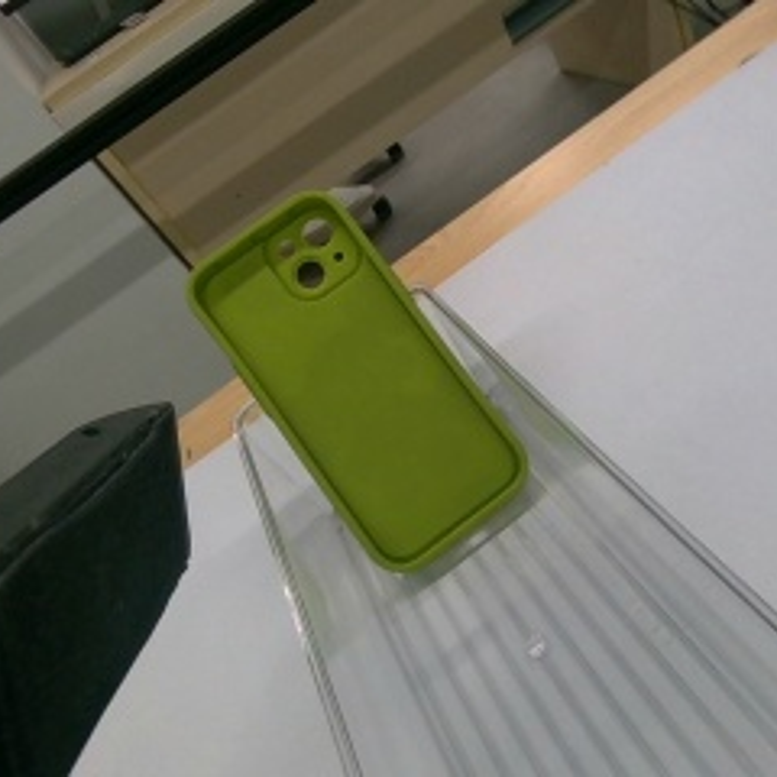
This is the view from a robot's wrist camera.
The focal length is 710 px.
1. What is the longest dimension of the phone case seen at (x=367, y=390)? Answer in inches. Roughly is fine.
Around 6 inches
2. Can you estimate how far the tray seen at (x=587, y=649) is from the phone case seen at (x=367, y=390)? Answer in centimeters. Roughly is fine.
Around 13 centimeters
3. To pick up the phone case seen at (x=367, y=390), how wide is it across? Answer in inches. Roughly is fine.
Around 3 inches
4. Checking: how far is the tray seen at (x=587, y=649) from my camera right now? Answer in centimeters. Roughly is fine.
Around 23 centimeters
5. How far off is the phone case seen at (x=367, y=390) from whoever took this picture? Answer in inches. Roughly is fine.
Around 12 inches
